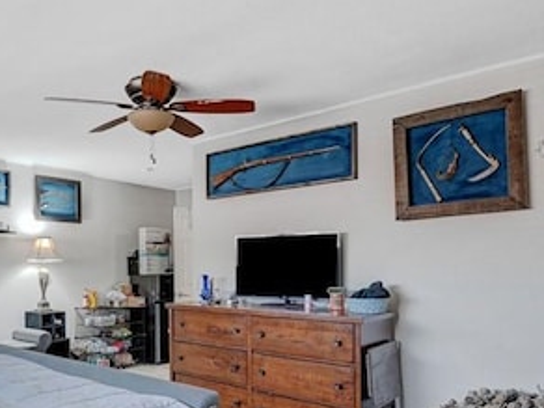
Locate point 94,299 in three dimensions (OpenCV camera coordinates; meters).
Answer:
(-2.12, 1.12, 5.61)

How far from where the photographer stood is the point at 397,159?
3.67 m

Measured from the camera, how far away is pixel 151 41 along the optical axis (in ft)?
8.76

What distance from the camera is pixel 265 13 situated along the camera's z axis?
2524 millimetres

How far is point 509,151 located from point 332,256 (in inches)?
49.5

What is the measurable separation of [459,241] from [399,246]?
0.38m

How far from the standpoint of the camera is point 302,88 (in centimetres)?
357

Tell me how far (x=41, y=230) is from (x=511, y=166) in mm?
4455

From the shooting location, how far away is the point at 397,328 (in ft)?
11.8

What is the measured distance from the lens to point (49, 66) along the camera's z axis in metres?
2.87

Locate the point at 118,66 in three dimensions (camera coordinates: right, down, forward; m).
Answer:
(-0.90, -0.78, 2.92)

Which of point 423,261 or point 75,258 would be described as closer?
point 423,261

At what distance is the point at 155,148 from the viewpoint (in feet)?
15.6

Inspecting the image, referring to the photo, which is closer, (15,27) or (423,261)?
(15,27)

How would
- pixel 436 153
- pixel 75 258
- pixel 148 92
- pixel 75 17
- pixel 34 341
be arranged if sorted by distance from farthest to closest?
pixel 75 258
pixel 34 341
pixel 436 153
pixel 148 92
pixel 75 17

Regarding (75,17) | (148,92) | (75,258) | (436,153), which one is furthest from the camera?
(75,258)

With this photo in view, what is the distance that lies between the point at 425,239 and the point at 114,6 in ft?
7.85

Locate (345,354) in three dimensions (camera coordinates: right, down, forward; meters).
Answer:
(0.44, 0.96, 3.18)

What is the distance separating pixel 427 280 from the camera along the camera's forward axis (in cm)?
352

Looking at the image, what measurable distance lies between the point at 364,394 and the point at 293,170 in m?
1.81

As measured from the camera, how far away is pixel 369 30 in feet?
9.26

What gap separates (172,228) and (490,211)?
15.0 feet

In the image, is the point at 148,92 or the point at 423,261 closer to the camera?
the point at 148,92
